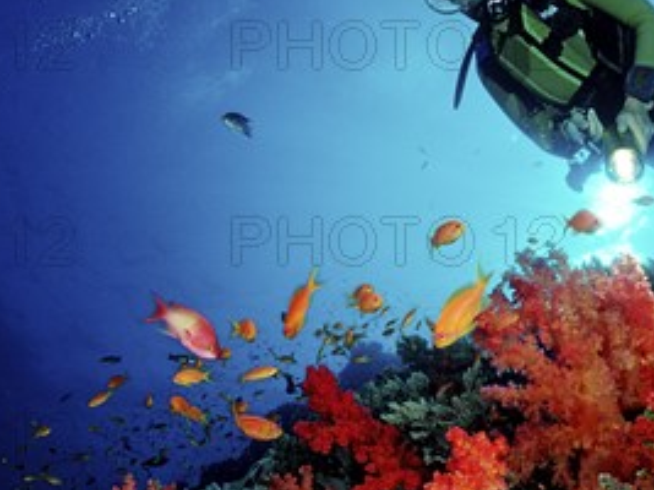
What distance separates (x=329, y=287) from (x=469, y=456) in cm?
5830

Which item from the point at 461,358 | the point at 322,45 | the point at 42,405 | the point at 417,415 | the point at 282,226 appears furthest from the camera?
the point at 42,405

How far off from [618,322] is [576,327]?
0.25m

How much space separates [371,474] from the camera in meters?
5.60

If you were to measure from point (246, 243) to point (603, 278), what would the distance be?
4830 centimetres

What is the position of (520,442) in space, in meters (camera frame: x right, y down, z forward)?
(1.12, 1.14, 4.38)

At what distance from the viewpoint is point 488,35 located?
8.25 m

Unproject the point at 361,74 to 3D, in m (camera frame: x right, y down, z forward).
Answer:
(1.83, -8.08, 38.58)

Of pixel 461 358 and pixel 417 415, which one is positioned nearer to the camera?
pixel 417 415

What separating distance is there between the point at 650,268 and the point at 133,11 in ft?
114

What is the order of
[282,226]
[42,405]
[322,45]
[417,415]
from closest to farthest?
[417,415]
[322,45]
[282,226]
[42,405]

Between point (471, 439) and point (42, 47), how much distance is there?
41.6 metres

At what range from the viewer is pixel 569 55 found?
797 cm

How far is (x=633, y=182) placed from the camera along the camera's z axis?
6449mm

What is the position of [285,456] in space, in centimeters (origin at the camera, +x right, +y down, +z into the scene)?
(-34, 190, 716)

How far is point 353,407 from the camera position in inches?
229

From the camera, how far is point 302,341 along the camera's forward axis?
61889mm

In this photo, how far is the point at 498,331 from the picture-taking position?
474cm

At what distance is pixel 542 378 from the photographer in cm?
431

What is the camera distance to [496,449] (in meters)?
4.26

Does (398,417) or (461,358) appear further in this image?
(461,358)

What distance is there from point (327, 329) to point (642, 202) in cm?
464
